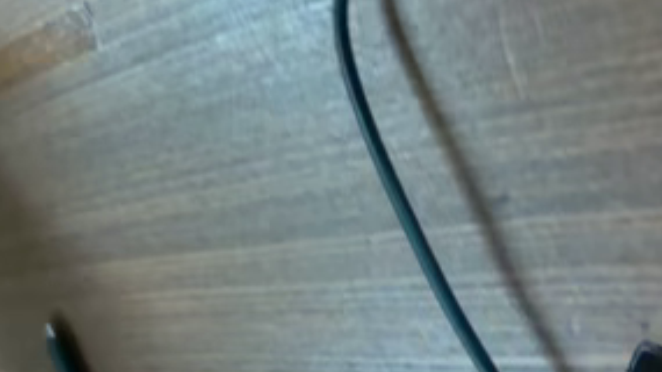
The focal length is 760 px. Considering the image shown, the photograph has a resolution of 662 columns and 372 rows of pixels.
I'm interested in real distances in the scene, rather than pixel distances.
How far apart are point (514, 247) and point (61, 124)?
0.556 ft

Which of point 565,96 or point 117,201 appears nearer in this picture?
point 565,96

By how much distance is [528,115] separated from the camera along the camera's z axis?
177 mm

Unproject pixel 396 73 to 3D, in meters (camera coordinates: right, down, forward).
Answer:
(0.016, -0.029, 0.191)

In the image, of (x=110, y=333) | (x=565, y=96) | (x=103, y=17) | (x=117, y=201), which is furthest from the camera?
(x=110, y=333)

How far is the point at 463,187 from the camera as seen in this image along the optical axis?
0.191 meters

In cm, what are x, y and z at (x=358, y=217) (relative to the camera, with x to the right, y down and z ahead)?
(0.7, 0.8, 21.1)

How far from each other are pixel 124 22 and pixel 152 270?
0.286 feet

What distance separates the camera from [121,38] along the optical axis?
0.240m

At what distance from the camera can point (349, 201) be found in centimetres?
21.0

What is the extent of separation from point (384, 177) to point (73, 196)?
13.6 centimetres

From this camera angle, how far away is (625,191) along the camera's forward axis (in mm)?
171

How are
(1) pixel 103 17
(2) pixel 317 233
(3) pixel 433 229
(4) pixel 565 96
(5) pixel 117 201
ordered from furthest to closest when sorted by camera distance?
1. (5) pixel 117 201
2. (1) pixel 103 17
3. (2) pixel 317 233
4. (3) pixel 433 229
5. (4) pixel 565 96

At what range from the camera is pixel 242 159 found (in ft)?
0.746

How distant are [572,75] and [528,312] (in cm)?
6.0

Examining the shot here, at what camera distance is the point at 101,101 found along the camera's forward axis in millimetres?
255

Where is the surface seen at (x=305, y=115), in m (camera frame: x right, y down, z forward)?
(-0.007, -0.020, 0.210)

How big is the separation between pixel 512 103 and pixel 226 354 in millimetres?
133

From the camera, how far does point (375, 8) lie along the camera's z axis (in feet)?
0.620

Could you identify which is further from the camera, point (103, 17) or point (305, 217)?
point (103, 17)

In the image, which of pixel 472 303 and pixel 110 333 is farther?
pixel 110 333

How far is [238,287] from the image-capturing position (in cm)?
24.4
